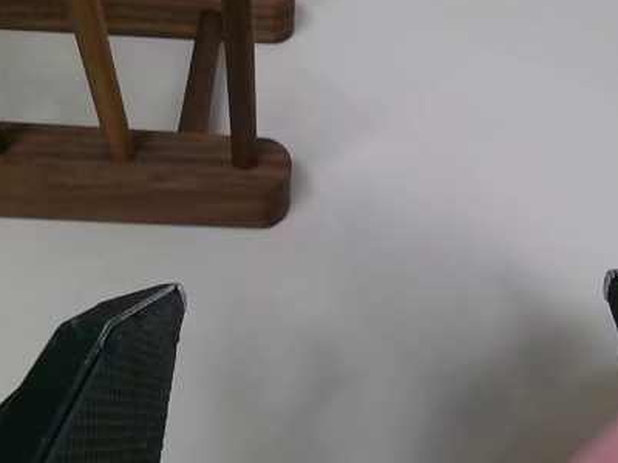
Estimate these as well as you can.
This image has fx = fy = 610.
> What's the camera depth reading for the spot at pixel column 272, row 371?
164 millimeters
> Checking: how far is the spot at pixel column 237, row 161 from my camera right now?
185 millimeters
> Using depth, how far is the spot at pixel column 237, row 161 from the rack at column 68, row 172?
51 millimeters
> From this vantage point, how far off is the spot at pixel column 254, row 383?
161 millimeters
